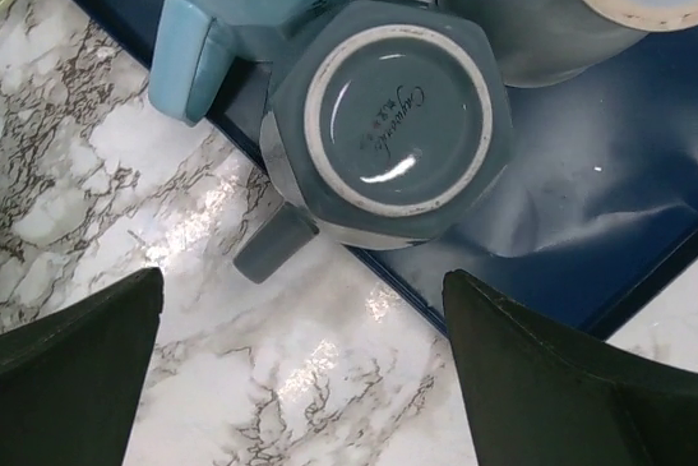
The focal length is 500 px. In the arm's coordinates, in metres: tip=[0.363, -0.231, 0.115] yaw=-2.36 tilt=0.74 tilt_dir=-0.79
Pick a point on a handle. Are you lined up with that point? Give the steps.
Handle: at (286, 233)
Going straight down, the gripper lands at: (304, 261)
Gap right in the image ≈ -0.006 m
Gap up in the image ≈ 0.011 m
Image right, in the arm's axes = (cos(yaw), sin(yaw)) = (cos(-2.36), sin(-2.36)) = (-0.710, -0.704)
Image up, in the arm's axes = (-sin(yaw), cos(yaw)) = (0.704, -0.710)
Move = gap right × image right + gap up × image up = -0.006 × (-0.710, -0.704) + 0.011 × (0.704, -0.710) = (0.012, -0.004) m
Target = tip + move = (0.363, -0.231) + (0.012, -0.004) = (0.375, -0.235) m
Length of the move = √(0.012² + (-0.004)²) = 0.013 m
Lined up (within 0.02 m)? 0.013 < 0.02, so yes
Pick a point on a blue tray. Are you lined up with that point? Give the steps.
Blue tray: at (606, 203)
Going straight down, the gripper lands at: (304, 261)
Gap right in the image ≈ 0.144 m
Gap up in the image ≈ 0.011 m
Image right, in the arm's axes = (cos(yaw), sin(yaw)) = (cos(-2.36), sin(-2.36)) = (-0.710, -0.704)
Image up, in the arm's axes = (-sin(yaw), cos(yaw)) = (0.704, -0.710)
Move = gap right × image right + gap up × image up = 0.144 × (-0.710, -0.704) + 0.011 × (0.704, -0.710) = (-0.094, -0.109) m
Target = tip + move = (0.363, -0.231) + (-0.094, -0.109) = (0.269, -0.340) m
Length of the move = √((-0.094)² + (-0.109)²) = 0.144 m
Lined up (within 0.02 m)? 0.144 ≥ 0.02, so no
